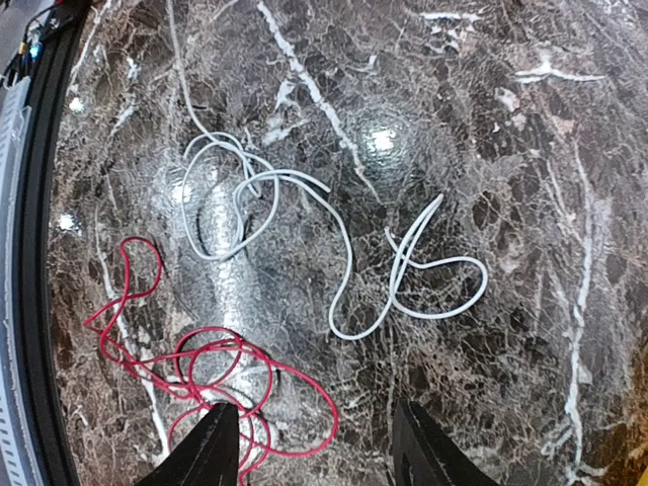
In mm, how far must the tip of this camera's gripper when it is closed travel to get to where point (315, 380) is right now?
69

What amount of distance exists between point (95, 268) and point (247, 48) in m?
0.177

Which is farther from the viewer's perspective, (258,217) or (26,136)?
(26,136)

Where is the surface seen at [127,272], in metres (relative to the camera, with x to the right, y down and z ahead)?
(-0.106, 0.016, 0.177)

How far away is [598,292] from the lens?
138 mm

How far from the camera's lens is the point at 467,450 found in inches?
5.51

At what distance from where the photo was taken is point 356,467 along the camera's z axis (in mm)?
149

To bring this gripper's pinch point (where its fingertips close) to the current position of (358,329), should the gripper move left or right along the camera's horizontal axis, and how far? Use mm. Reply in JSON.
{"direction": "right", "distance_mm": 21}

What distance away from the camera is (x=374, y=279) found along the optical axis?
164 millimetres

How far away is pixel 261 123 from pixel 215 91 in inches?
1.76

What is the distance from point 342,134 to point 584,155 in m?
0.140

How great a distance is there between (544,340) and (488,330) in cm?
3.2

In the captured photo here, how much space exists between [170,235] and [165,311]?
4.4 cm

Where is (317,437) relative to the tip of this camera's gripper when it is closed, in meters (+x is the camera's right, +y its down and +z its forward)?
(0.001, 0.045, 0.062)

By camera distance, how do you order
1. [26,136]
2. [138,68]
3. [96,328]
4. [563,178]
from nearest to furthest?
[563,178] → [96,328] → [138,68] → [26,136]

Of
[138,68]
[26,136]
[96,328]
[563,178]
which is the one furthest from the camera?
[26,136]

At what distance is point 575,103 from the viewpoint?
154 millimetres

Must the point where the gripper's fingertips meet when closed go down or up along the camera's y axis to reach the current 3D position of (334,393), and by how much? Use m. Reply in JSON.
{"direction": "down", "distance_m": 0.021}

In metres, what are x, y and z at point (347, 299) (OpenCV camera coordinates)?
(0.016, 0.026, 0.165)

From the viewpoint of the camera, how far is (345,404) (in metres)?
0.156

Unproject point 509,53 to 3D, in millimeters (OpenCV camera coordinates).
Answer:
(119, -117, 167)

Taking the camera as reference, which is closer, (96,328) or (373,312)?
(373,312)

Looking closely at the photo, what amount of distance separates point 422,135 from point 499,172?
0.148 ft

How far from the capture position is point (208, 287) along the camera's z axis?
0.589 feet

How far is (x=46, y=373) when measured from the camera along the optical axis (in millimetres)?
197

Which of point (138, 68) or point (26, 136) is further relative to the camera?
point (26, 136)

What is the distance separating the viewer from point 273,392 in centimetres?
16.4
